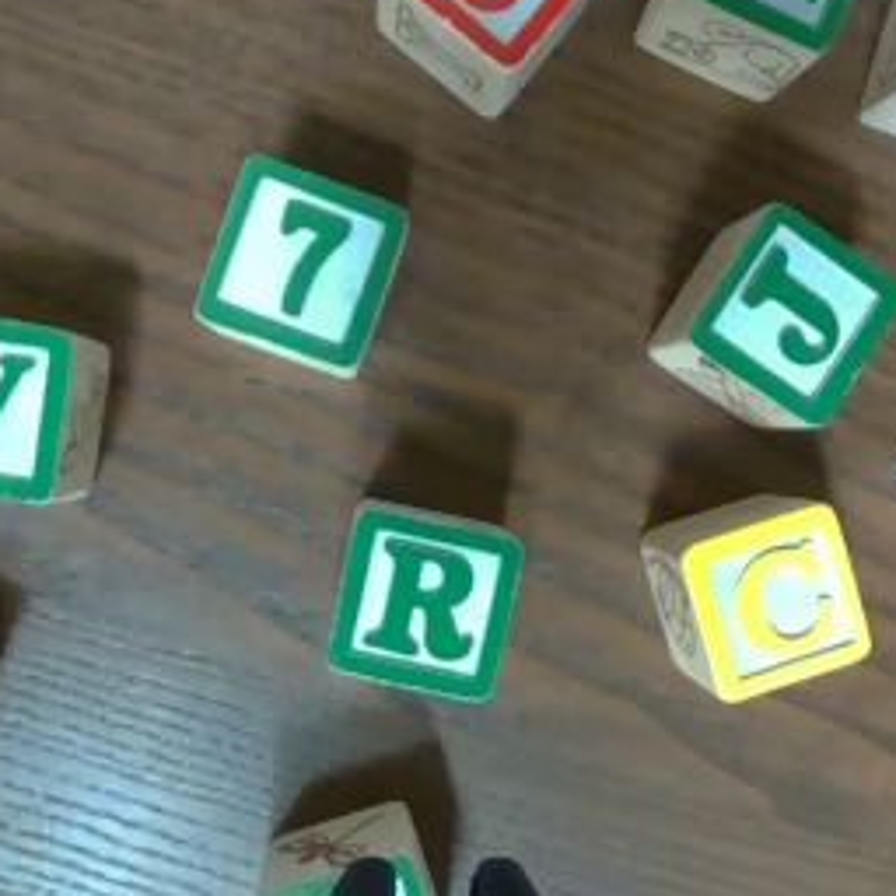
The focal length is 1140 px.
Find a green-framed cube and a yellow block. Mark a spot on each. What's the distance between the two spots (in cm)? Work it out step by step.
Green-framed cube: pixel (309, 253), depth ≈ 19.4 cm
Yellow block: pixel (768, 572), depth ≈ 20.2 cm
Gap in the image plane ≈ 9.8 cm
Depth gap = 20.2 - 19.4 = 0.8 cm
Total distance = sqrt(gap in the image plane^2 + depth gap^2) = sqrt(9.8^2 + 0.8^2) = 9.8 cm
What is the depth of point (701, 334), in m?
0.201
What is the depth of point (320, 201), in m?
0.193
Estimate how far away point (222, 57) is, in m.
0.220
